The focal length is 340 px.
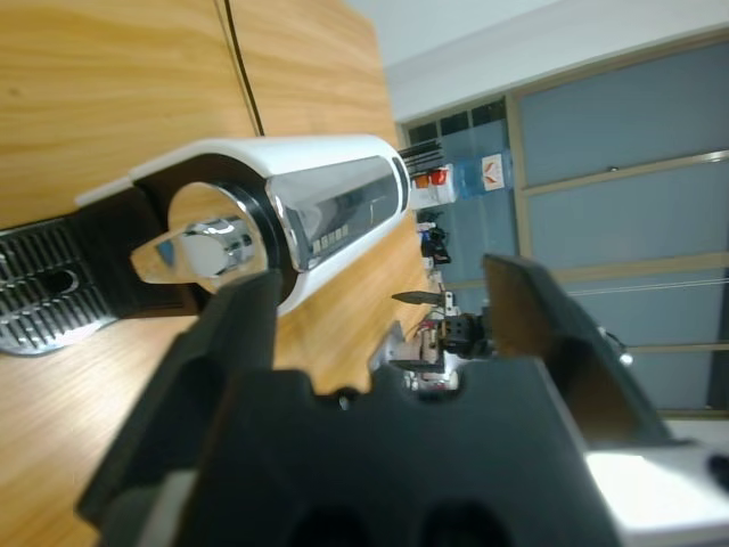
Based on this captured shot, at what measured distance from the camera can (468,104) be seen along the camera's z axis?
1983 millimetres

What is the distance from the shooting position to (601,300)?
2.221m

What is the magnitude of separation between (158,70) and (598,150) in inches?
87.87

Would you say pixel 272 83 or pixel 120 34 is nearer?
pixel 120 34

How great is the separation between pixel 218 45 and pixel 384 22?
5.311 feet

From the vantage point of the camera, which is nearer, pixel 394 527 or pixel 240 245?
pixel 394 527

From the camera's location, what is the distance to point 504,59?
1614 mm

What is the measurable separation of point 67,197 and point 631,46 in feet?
6.813

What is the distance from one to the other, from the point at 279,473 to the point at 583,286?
8.476 ft

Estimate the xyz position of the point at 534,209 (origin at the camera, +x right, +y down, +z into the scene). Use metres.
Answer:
(1.019, -0.541, 2.119)

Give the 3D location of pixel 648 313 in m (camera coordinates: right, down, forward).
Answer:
(1.786, 0.120, 2.172)

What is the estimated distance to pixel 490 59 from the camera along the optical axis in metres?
1.625

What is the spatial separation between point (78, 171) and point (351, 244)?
234mm

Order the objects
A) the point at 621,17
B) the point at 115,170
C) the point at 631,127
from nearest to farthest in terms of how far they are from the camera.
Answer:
the point at 115,170 → the point at 621,17 → the point at 631,127

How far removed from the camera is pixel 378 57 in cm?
87.5

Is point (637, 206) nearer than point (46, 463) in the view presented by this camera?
No

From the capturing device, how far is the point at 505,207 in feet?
7.010

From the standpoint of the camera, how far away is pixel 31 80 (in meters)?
0.237

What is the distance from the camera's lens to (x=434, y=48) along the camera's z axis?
1.667 metres

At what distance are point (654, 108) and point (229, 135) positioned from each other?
2.260 metres

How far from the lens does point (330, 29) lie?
653 mm

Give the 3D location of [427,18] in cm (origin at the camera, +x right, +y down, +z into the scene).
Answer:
(26.0, -129.5, 157.3)

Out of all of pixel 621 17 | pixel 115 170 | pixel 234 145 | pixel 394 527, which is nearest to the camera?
pixel 394 527
